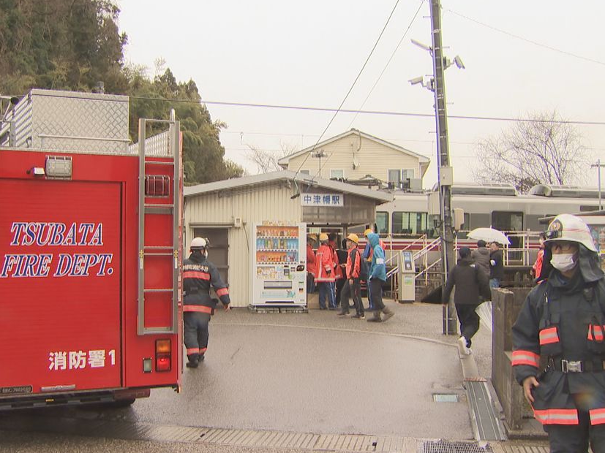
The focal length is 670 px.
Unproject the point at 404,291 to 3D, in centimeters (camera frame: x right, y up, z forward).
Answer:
(301, -193, 1976)

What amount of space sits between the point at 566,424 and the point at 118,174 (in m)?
4.05

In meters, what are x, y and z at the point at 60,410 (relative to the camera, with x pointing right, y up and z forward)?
(-2.74, -2.09, 7.42)

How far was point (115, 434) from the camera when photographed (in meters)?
6.47

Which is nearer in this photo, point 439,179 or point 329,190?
point 439,179

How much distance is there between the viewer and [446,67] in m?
14.0

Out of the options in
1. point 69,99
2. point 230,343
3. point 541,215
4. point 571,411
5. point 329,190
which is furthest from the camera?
point 541,215

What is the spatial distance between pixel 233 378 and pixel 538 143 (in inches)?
1808

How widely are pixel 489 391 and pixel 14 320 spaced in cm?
558

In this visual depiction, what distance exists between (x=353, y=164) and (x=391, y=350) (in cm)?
3200

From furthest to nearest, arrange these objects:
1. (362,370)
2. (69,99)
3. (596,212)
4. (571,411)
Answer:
(362,370) > (596,212) > (69,99) > (571,411)

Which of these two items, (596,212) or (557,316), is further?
(596,212)

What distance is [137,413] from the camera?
7.29m

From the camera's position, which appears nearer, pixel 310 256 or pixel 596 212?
pixel 596 212

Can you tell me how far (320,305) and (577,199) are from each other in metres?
15.8

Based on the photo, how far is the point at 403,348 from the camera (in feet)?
38.1

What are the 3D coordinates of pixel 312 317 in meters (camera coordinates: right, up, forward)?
(0.22, -2.17, 15.91)

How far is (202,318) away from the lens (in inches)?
371

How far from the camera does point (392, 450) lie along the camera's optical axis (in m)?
6.09

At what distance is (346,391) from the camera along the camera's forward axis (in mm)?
8405

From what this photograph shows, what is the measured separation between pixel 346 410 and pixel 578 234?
13.3 ft

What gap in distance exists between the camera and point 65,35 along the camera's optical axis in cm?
3773

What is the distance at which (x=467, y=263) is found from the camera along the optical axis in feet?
35.6
